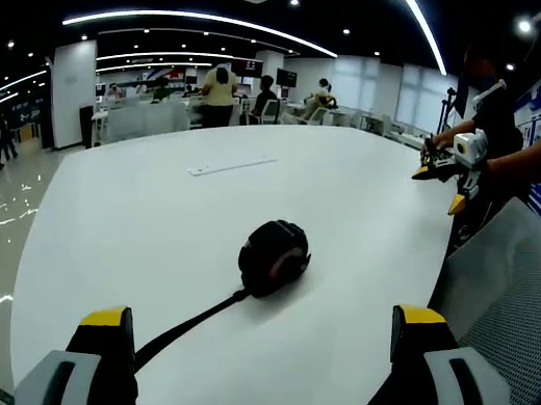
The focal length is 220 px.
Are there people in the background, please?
Yes, several people can be seen in the background.
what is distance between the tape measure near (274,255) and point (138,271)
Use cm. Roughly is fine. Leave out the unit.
19
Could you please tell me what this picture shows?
A rounded black object with a dark strap or cord lies on a white table in a busy open-plan office, with gripper fingers in the foreground.
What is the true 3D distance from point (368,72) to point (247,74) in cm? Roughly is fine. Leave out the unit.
382
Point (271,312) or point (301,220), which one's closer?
point (271,312)
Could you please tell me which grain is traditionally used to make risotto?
Short-grain rice, such as arborio.
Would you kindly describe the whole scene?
A large white table fills most of the view, with a dark rounded item and a thin white strip on it. Two gripper fingers with yellow tips reach in from the bottom, and someone at the right holds a similar yellow-tipped device. Behind the table is an office with people, desks and bright strip lights on a dark ceiling.
